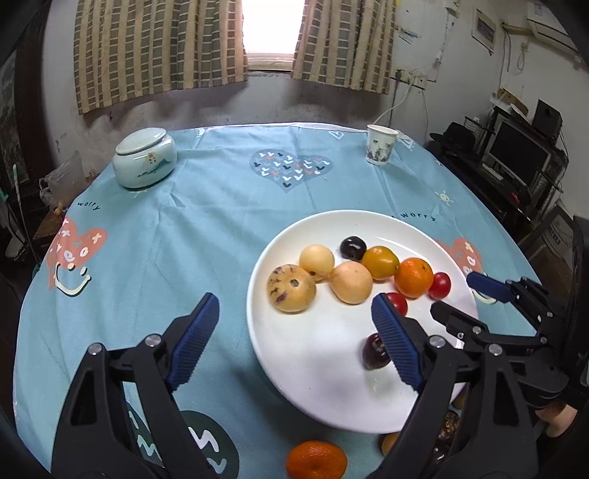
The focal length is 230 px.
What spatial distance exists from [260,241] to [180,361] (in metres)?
0.22

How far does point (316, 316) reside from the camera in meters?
0.21

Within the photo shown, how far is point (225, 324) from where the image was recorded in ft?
0.66

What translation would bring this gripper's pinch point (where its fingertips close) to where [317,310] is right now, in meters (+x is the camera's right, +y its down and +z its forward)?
(0.023, 0.042, 0.086)

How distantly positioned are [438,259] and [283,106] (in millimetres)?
985

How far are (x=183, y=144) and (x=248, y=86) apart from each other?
60.4 cm

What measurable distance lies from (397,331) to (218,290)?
0.632 feet

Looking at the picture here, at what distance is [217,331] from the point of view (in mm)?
195

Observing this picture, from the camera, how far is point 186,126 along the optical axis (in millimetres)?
920

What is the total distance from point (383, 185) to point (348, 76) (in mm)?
651

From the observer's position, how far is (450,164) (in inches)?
38.93

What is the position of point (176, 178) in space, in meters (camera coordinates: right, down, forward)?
(-0.221, -0.104, 0.374)

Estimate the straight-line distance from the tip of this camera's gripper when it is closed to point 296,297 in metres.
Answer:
0.07

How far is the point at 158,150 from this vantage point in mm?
331

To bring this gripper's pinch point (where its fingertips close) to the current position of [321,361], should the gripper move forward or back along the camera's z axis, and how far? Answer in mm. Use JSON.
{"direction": "forward", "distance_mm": 49}

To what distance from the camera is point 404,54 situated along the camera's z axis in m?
0.79

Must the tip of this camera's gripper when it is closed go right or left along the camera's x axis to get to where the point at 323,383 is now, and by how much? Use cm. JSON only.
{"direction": "right", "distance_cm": 2.6}

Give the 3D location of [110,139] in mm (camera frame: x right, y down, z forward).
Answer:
(-964, -495, 816)

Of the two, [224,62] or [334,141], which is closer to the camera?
[334,141]

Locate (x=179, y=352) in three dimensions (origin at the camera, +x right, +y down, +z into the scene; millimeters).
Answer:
(-42, 44, 67)

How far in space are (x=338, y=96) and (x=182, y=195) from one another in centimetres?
96.2

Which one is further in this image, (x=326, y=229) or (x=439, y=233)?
(x=439, y=233)

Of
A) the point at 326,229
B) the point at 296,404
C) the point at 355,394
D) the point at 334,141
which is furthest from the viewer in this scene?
the point at 334,141

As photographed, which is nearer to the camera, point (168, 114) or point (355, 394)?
point (355, 394)

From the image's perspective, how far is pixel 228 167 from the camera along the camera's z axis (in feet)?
1.35

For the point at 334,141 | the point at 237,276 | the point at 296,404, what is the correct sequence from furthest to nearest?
the point at 334,141, the point at 237,276, the point at 296,404

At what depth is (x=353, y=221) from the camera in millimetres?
287
